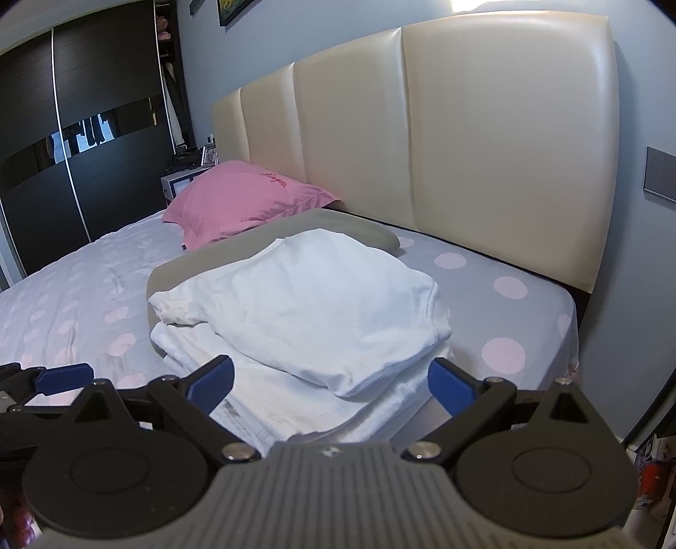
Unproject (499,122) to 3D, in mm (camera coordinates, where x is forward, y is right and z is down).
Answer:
(509, 330, -322)

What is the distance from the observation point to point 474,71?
0.492 meters

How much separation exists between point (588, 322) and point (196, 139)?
2.728m

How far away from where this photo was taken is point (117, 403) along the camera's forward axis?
66 mm

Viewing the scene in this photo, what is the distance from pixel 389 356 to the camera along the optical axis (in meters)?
0.282

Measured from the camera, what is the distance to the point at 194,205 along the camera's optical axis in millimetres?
1044

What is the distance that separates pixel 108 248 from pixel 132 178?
1230 millimetres

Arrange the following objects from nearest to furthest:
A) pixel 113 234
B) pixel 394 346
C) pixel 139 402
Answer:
pixel 139 402, pixel 394 346, pixel 113 234

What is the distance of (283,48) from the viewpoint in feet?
3.299

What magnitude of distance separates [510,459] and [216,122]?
190.0 centimetres

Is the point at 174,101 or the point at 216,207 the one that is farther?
the point at 174,101

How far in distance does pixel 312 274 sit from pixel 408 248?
1.433 ft

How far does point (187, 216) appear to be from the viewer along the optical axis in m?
1.060

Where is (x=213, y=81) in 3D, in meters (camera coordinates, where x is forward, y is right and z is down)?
(1.612, -0.751, -1.285)

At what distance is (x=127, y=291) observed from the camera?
2.522 ft

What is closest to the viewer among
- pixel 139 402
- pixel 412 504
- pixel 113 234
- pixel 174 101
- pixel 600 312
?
pixel 412 504

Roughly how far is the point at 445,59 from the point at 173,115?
7.816 ft

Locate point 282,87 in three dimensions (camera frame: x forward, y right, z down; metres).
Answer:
(0.983, -0.182, -0.713)

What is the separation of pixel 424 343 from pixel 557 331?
1.128ft

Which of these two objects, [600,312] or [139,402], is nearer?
[139,402]

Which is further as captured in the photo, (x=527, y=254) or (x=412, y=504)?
(x=527, y=254)

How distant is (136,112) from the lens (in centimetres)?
189.2

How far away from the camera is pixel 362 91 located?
73.8 centimetres
